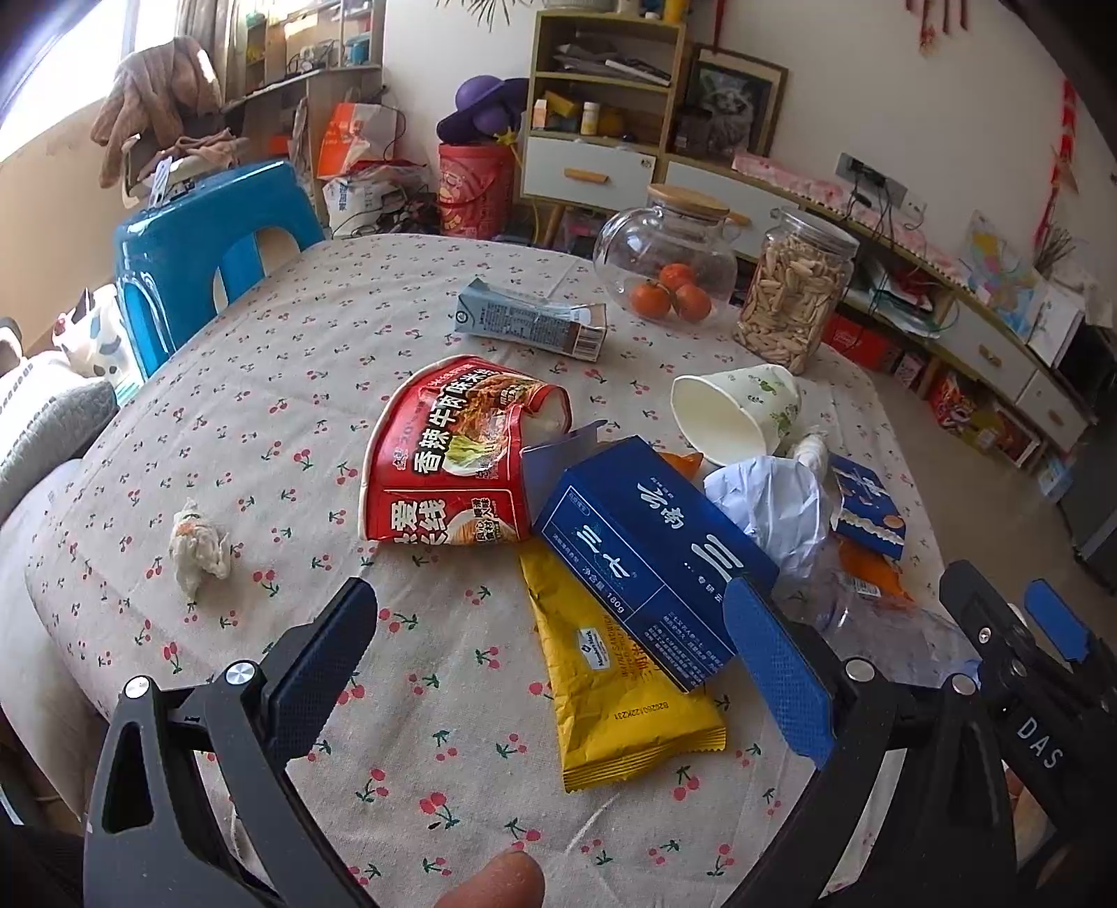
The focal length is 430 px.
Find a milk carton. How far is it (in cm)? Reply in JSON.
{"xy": [523, 325], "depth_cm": 32.1}
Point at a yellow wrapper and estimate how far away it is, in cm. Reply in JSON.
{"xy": [614, 705], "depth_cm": 16.6}
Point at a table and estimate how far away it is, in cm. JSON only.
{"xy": [293, 363], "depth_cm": 31.0}
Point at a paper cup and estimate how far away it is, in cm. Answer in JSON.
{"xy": [733, 419], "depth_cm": 26.3}
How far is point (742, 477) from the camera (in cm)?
19.7
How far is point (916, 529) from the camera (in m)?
0.265
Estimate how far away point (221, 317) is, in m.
0.377
